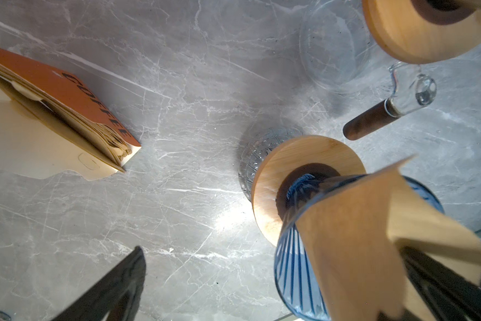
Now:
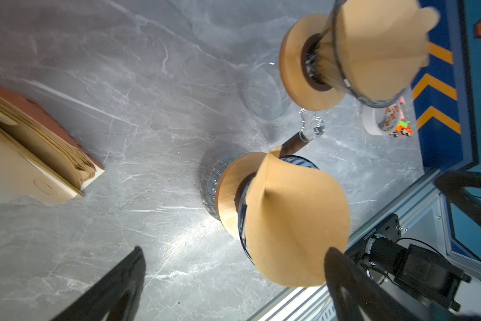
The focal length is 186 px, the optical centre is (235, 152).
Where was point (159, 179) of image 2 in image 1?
[195, 158]
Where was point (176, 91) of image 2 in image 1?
[211, 54]
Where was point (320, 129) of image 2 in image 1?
[427, 95]
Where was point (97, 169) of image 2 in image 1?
[132, 146]
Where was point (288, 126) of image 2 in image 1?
[363, 93]
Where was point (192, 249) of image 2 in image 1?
[231, 234]
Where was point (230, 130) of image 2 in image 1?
[277, 101]
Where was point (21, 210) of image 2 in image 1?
[77, 181]
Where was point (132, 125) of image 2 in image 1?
[165, 98]
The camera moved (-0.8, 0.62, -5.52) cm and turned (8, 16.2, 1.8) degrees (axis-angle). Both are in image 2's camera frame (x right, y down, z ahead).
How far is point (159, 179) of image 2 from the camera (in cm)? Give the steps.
Same point in image 1: (195, 158)
Lens distortion: small
Corrected for the turn = (195, 158) rotated by (-8, -16.2, -1.8) degrees = (134, 189)
Shift in x = 134 - 159 = -25 px
Pixels from centre = 134 - 235 = -101 px
Depth = (focal length * move right - pixels from centre * move ahead) / shift = (186 * (-0.8) - (-101) * (-5.52)) / (-25) = (-148.8 - 557.52) / (-25) = -706.32 / (-25) = 28.3 cm
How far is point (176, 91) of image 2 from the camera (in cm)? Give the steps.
Same point in image 1: (211, 54)
Lens distortion: small, but non-square pixels can throw off triangulation
Depth ~ 27.8 cm
